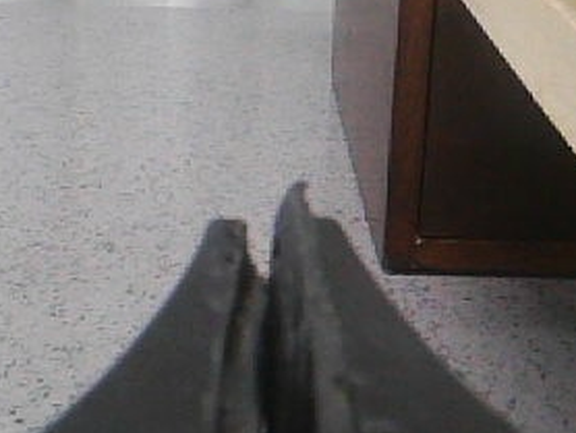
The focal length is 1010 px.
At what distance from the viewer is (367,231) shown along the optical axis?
41.7 centimetres

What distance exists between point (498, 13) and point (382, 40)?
0.398 feet

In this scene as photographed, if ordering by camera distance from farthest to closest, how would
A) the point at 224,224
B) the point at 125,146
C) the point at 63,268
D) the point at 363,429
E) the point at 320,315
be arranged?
the point at 125,146
the point at 63,268
the point at 224,224
the point at 320,315
the point at 363,429

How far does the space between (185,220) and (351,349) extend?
1.112ft

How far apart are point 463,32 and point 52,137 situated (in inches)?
9.44

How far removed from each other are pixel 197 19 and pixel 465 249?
0.429 meters

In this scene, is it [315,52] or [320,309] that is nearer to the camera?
[320,309]

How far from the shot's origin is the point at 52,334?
340mm

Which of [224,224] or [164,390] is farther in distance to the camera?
[224,224]

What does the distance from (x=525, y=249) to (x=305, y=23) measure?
0.408m

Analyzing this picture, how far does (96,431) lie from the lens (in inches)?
2.89

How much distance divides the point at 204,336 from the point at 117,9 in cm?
71.9

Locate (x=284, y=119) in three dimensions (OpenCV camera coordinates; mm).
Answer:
(-2, -52, 544)

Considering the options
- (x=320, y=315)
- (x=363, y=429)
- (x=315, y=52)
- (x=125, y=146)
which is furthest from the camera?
(x=315, y=52)

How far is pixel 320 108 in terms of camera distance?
1.851 ft

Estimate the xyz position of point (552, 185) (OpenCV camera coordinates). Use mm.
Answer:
(95, -11, 372)

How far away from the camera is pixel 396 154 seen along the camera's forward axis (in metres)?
0.366

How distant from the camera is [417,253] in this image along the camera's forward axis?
38.1cm

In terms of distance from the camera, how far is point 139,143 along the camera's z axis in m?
0.504

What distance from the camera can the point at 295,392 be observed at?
96 millimetres

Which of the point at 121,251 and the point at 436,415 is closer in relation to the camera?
the point at 436,415

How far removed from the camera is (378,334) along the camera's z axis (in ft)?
0.296

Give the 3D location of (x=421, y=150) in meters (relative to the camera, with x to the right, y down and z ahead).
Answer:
(0.048, -0.024, 0.365)
